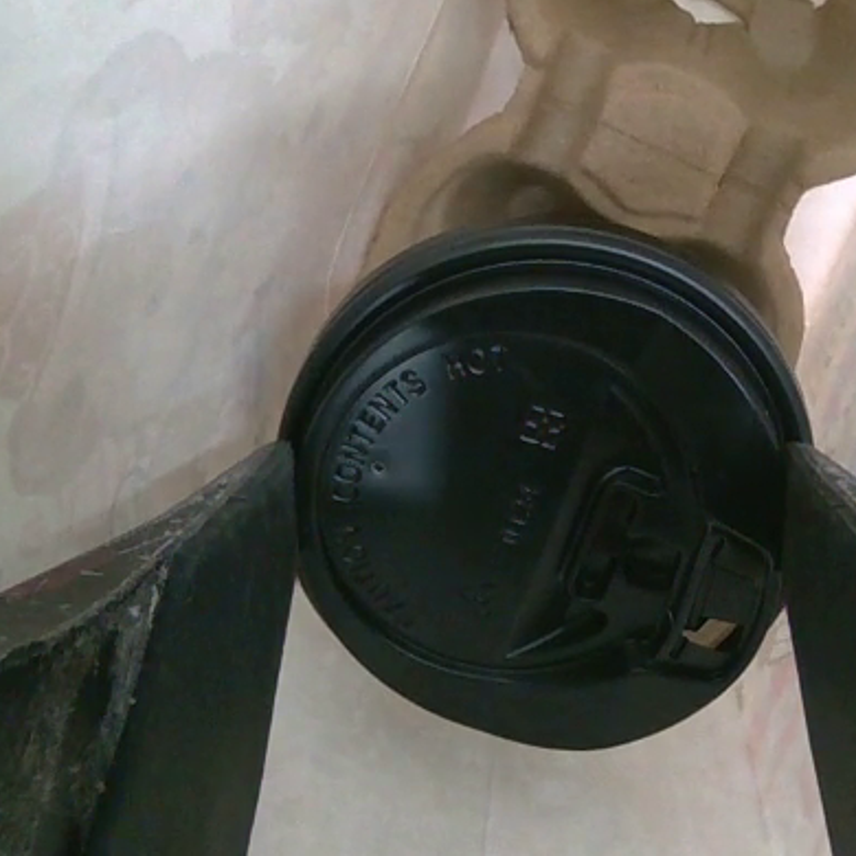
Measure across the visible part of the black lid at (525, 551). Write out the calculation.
Actual span ≈ 7.9 cm
Edge pixels: (497, 734), (577, 229)
Apparent span = √((577 - 497)² + (734 - 229)²) = 511 px
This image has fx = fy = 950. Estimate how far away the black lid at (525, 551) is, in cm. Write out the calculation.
Depth = focal length · actual span / apparent span = 950 · 7.9 / 511 = 14.7 cm
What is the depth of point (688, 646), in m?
0.144
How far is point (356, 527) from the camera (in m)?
0.141
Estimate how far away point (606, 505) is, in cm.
14.0
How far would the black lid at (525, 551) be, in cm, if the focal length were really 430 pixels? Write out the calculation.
Depth = focal length · actual span / apparent span = 430 · 7.9 / 511 = 6.6 cm
